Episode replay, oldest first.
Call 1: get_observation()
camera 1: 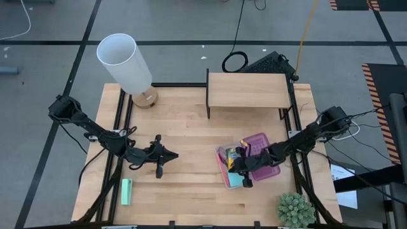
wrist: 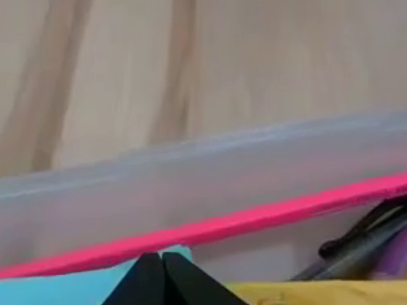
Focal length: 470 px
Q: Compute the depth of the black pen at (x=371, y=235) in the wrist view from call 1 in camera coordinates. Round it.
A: Roughly 14 cm
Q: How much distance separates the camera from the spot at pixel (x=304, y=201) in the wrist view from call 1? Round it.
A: Roughly 14 cm
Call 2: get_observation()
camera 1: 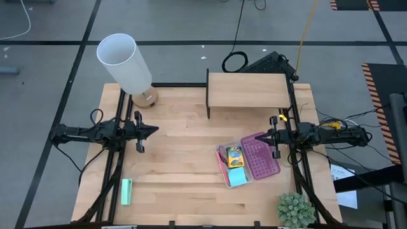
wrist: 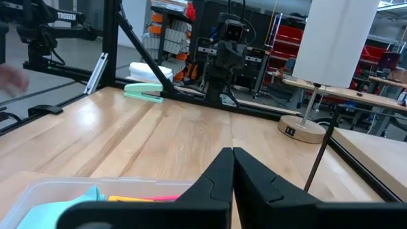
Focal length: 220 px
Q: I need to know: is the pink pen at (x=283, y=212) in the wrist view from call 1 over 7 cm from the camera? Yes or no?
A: Yes
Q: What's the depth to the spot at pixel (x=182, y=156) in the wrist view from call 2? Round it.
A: Roughly 43 cm
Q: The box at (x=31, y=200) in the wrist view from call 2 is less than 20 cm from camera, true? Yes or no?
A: No
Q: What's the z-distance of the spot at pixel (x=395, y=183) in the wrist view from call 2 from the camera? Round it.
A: Roughly 20 cm
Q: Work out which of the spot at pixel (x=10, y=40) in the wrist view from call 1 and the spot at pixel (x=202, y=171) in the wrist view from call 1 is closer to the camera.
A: The spot at pixel (x=202, y=171) in the wrist view from call 1
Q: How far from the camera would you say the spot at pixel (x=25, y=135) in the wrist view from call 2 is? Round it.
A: Roughly 40 cm
